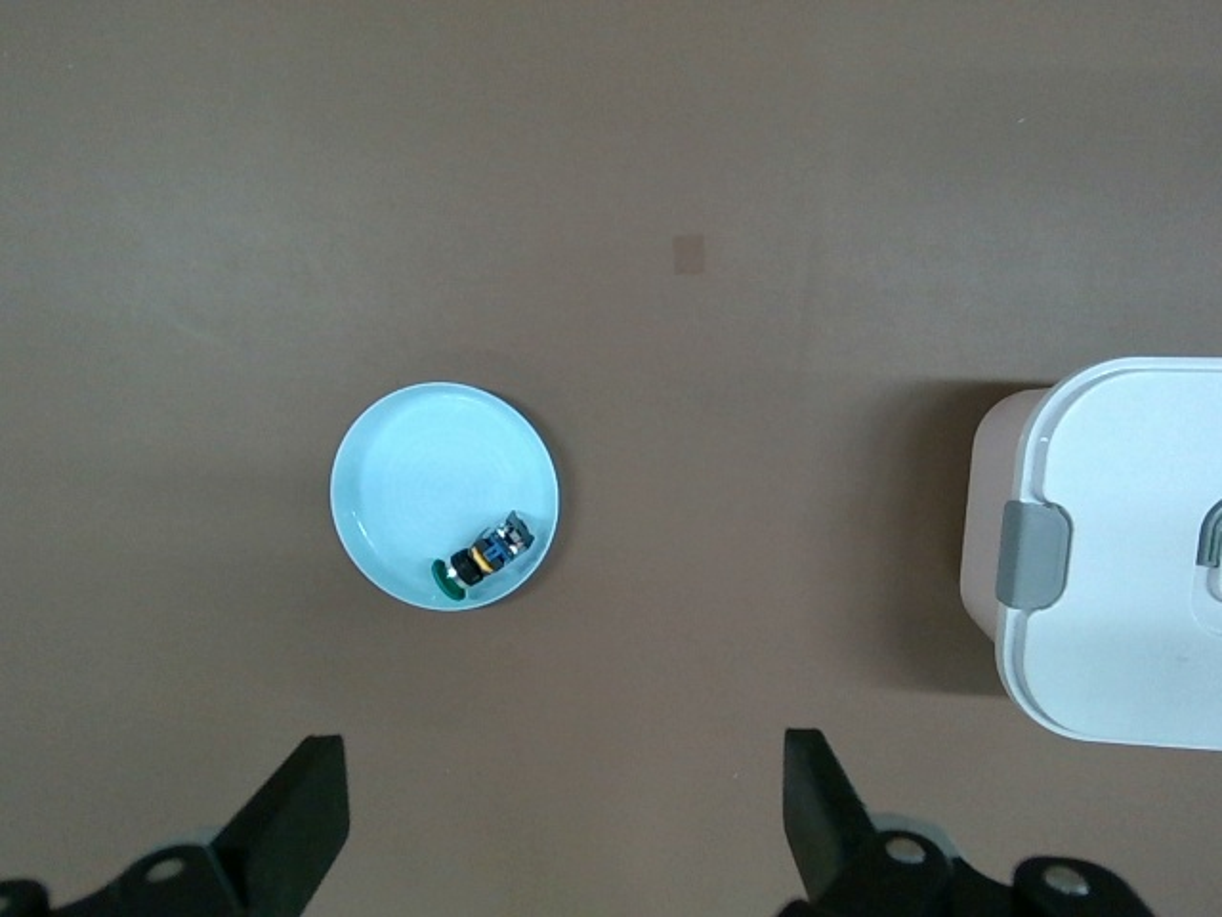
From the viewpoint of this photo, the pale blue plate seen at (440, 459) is 604 millimeters away.
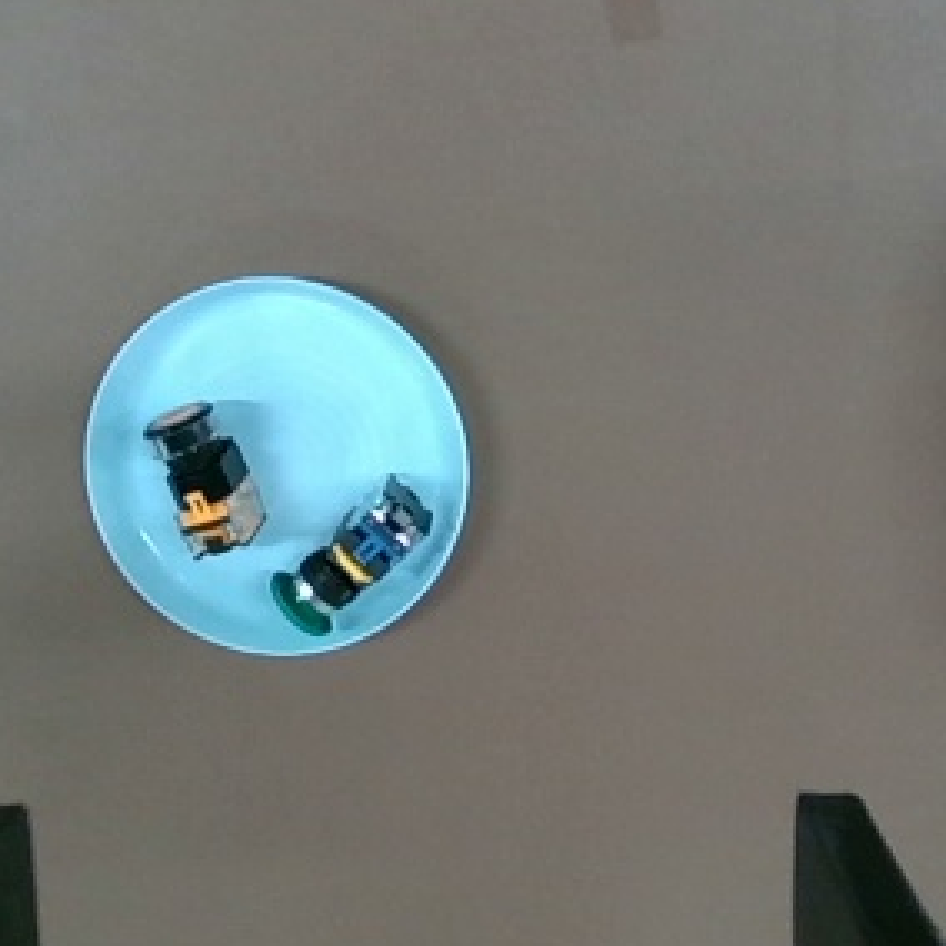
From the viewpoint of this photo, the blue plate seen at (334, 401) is 627 millimeters away.
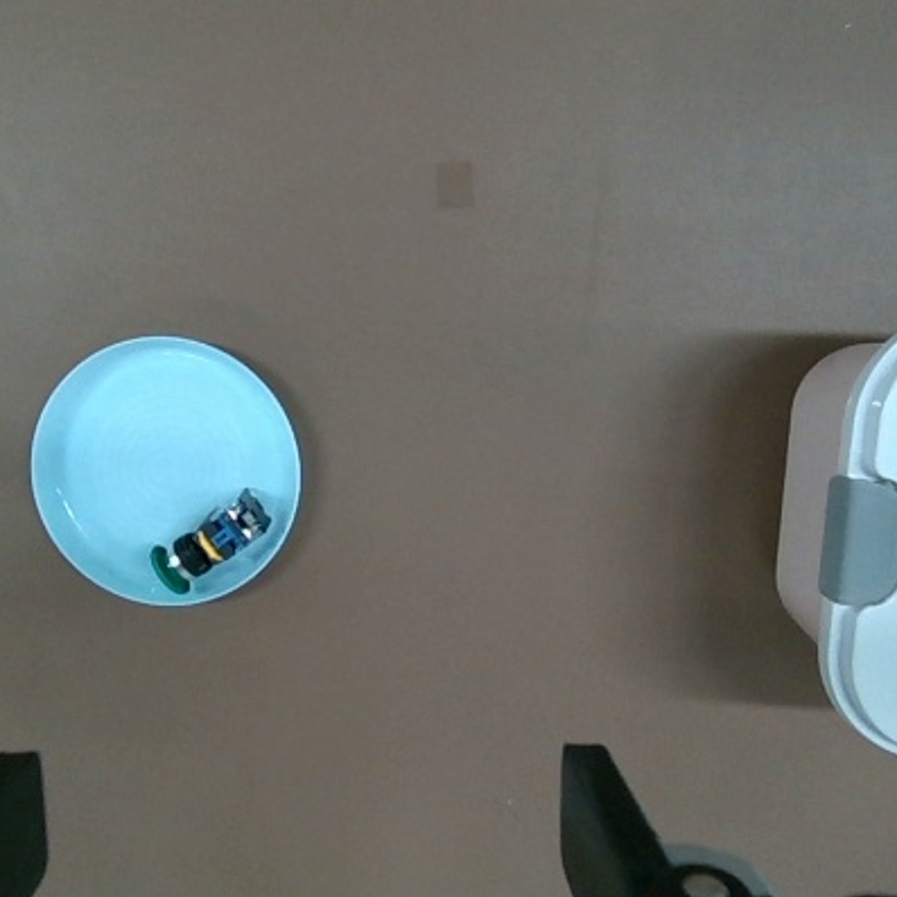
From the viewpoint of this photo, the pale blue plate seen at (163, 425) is 605 millimeters away.
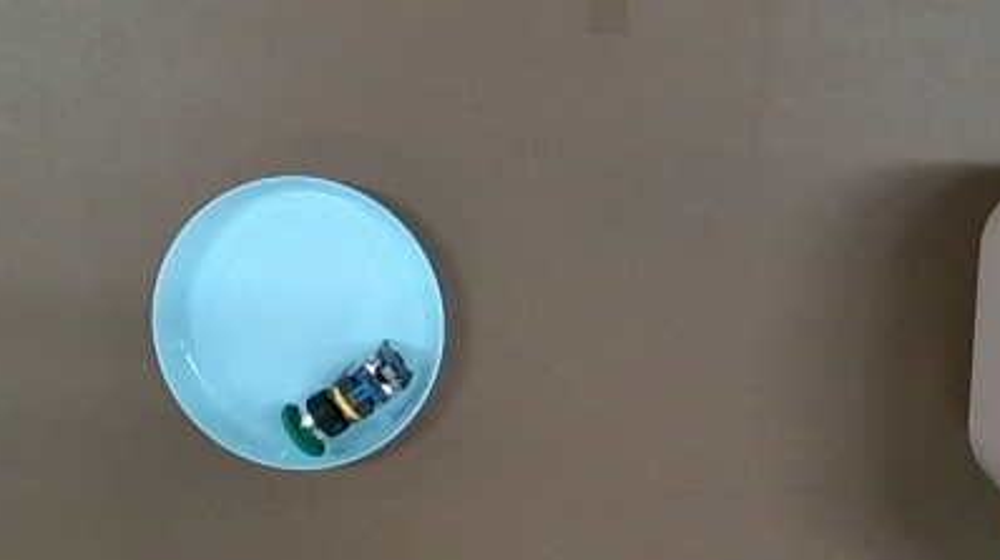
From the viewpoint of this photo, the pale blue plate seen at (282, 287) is 621 millimeters away.
